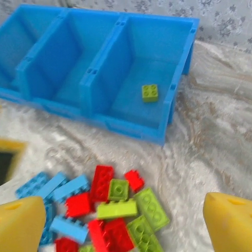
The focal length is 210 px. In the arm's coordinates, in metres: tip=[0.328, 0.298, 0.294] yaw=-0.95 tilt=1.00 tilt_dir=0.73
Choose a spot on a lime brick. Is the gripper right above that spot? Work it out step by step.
Lime brick: at (150, 92)
Going straight down, the gripper lands at: (152, 235)
Error right in the picture ~ 0.019 m
Error up in the picture ~ 0.269 m
Picture right, in the arm's axes = (cos(yaw), sin(yaw)) = (cos(-0.95), sin(-0.95)) = (0.582, -0.813)
Picture up, in the arm's axes = (-sin(yaw), cos(yaw)) = (0.813, 0.582)
Move = error right * picture right + error up * picture up = 0.019 * (0.582, -0.813) + 0.269 * (0.813, 0.582) = (0.230, 0.141) m
Target = tip + move = (0.328, 0.298) + (0.230, 0.141) = (0.558, 0.439) m
Length of the move = sqrt(0.230**2 + 0.141**2) = 0.270 m
Lined up (within 0.02 m)? 0.270 >= 0.02, so no
